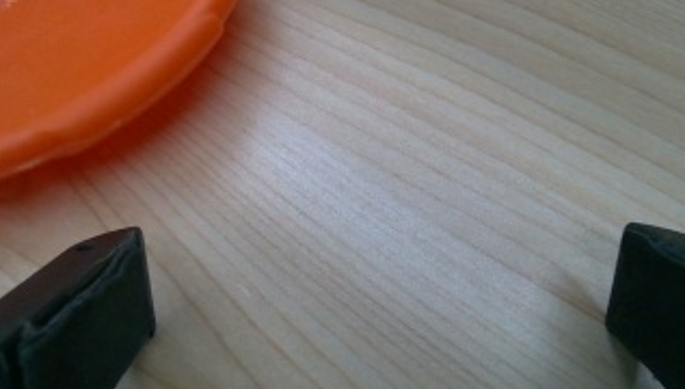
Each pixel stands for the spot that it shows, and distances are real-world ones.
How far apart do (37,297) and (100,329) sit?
10mm

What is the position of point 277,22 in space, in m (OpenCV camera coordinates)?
(-0.019, -0.050, 0.138)

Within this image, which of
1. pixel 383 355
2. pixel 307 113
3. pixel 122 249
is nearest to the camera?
pixel 122 249

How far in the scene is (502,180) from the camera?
0.373 feet

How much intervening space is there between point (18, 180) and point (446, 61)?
0.114 metres

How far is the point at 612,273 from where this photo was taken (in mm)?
104

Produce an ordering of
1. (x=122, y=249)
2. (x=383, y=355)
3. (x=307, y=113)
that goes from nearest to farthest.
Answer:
(x=122, y=249)
(x=383, y=355)
(x=307, y=113)

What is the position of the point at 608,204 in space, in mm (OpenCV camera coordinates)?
(63, 2, 111)

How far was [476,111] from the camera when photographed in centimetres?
12.3

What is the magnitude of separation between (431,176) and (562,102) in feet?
0.143

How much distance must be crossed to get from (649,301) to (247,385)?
2.90 inches

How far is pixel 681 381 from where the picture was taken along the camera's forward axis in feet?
0.231

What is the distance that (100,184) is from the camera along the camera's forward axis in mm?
112

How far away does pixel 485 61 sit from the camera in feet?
0.431

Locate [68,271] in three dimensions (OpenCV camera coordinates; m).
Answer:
(-0.040, 0.011, 0.067)

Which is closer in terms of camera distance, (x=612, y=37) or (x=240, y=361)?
(x=240, y=361)

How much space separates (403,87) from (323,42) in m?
0.027

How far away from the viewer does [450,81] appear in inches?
5.03

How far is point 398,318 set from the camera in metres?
0.098

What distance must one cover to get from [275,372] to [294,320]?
0.036 feet

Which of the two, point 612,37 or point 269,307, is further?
point 612,37

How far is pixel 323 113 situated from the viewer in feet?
0.400
